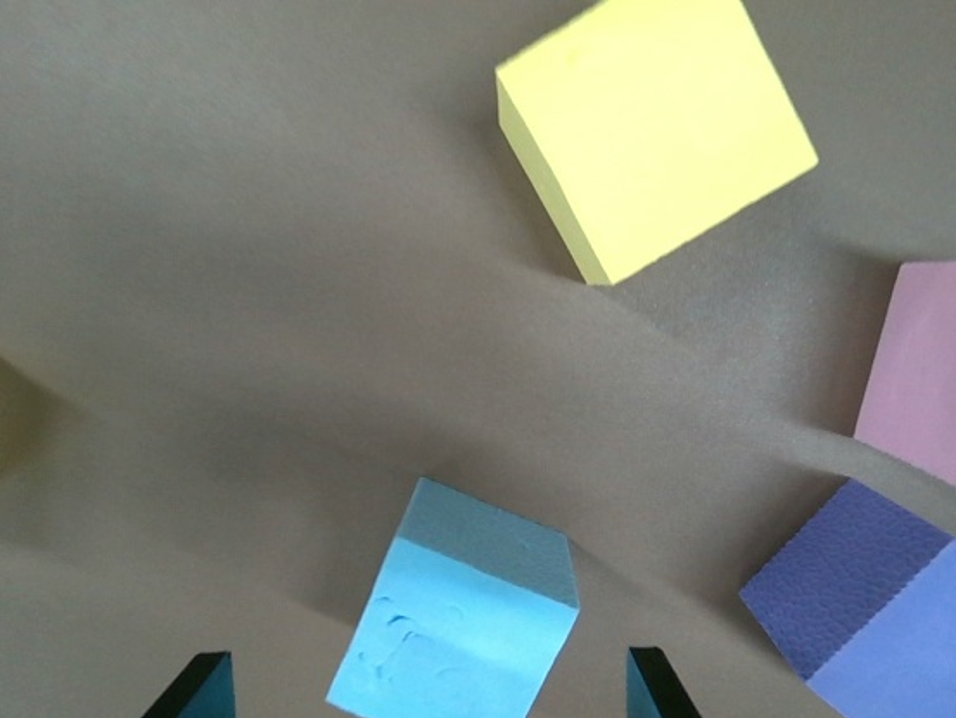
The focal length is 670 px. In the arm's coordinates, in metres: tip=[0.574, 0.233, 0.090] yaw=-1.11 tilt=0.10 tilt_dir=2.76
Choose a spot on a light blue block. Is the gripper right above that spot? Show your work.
Light blue block: at (472, 606)
Where the gripper would land: (445, 598)
Offset right in the image ~ 0.008 m
Offset up in the image ~ -0.003 m
Image right, in the arm's axes = (cos(yaw), sin(yaw)) = (cos(-1.11), sin(-1.11)) = (0.445, -0.896)
Image up, in the arm's axes = (-sin(yaw), cos(yaw)) = (0.896, 0.445)
Move = offset right * image right + offset up * image up = 0.008 * (0.445, -0.896) + (-0.003) * (0.896, 0.445) = (0.001, -0.009) m
Goal = tip + move = (0.574, 0.233) + (0.001, -0.009) = (0.575, 0.224) m
Distance to move = sqrt(0.001**2 + (-0.009)**2) = 0.009 m
Lined up (within 0.02 m)? 0.009 < 0.02, so yes
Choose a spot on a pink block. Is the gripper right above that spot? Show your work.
Pink block: at (944, 390)
Where the gripper would land: (445, 598)
Offset right in the image ~ 0.147 m
Offset up in the image ~ 0.060 m
Image right, in the arm's axes = (cos(yaw), sin(yaw)) = (cos(-1.11), sin(-1.11)) = (0.445, -0.896)
Image up, in the arm's axes = (-sin(yaw), cos(yaw)) = (0.896, 0.445)
Move = offset right * image right + offset up * image up = 0.147 * (0.445, -0.896) + 0.060 * (0.896, 0.445) = (0.119, -0.105) m
Goal = tip + move = (0.574, 0.233) + (0.119, -0.105) = (0.693, 0.128) m
Distance to move = sqrt(0.119**2 + (-0.105)**2) = 0.159 m
Lined up (within 0.02 m)? 0.159 >= 0.02, so no
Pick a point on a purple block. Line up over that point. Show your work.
Purple block: at (898, 623)
Where the gripper would land: (445, 598)
Offset right in the image ~ 0.132 m
Offset up in the image ~ -0.006 m
Image right, in the arm's axes = (cos(yaw), sin(yaw)) = (cos(-1.11), sin(-1.11)) = (0.445, -0.896)
Image up, in the arm's axes = (-sin(yaw), cos(yaw)) = (0.896, 0.445)
Move = offset right * image right + offset up * image up = 0.132 * (0.445, -0.896) + (-0.006) * (0.896, 0.445) = (0.053, -0.121) m
Goal = tip + move = (0.574, 0.233) + (0.053, -0.121) = (0.627, 0.112) m
Distance to move = sqrt(0.053**2 + (-0.121)**2) = 0.132 m
Lined up already (within 0.02 m)? 0.132 >= 0.02, so no
